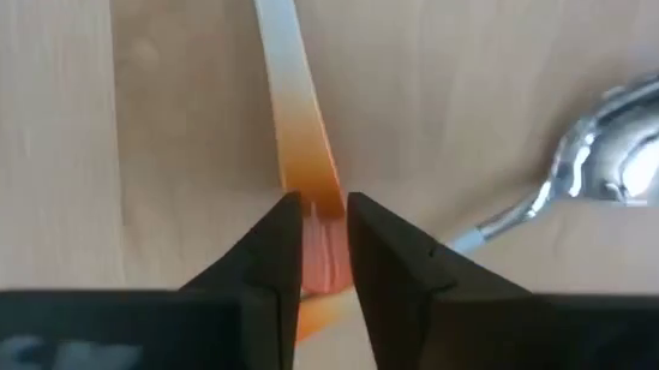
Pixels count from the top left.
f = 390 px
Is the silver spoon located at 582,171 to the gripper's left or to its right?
right
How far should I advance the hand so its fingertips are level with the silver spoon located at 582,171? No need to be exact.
1 cm
